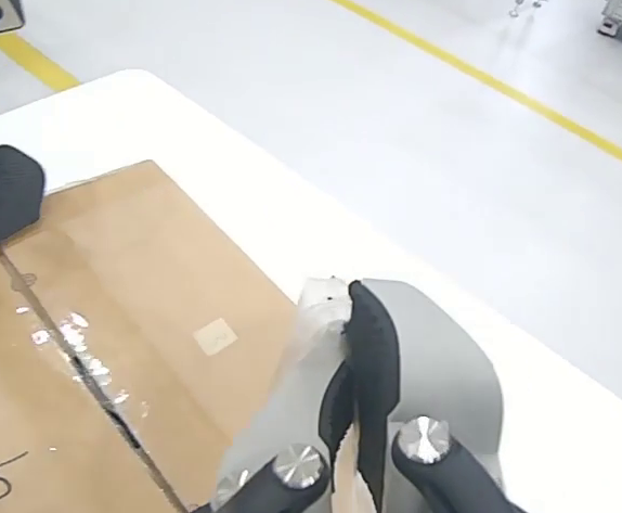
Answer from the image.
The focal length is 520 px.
[request] Camera-to-point at (424, 274) range in m? A rough figure will do.
[reply] 0.57 m
[request] Tell me how far into the scene the point at (451, 488) sits, measured from the camera. I need it in m. A rough figure will do.
[reply] 0.07 m
[request] How far back from the lens is the point at (581, 231) in m? A rough figure will do.
[reply] 1.72 m
[request] What is the distance between the camera and the point at (218, 40) in m? A rough figure will do.
[reply] 2.27 m
[request] What's the spatial distance between the point at (579, 488) and the point at (293, 110) in m? A rough figure will do.
[reply] 1.77 m
